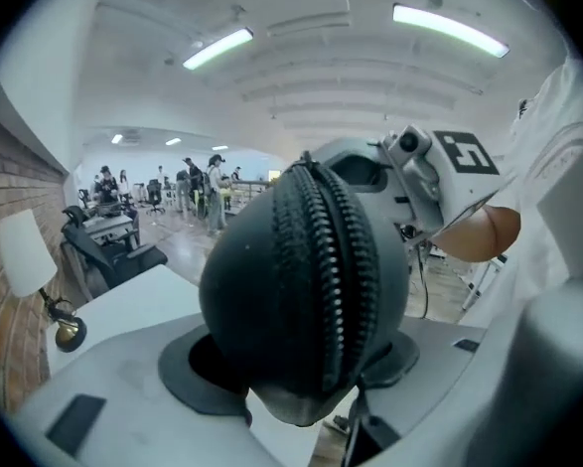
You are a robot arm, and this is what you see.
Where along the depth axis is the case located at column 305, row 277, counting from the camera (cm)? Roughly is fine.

About 7 centimetres.

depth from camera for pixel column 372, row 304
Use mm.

Roughly 67 millimetres from the viewpoint.

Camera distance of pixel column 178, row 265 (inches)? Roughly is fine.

70 inches from the camera.

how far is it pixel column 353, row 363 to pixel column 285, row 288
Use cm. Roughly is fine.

It's about 6 centimetres.

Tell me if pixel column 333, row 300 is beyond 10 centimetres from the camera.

no

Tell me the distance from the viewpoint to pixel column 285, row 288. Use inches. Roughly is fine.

It's 3 inches away.

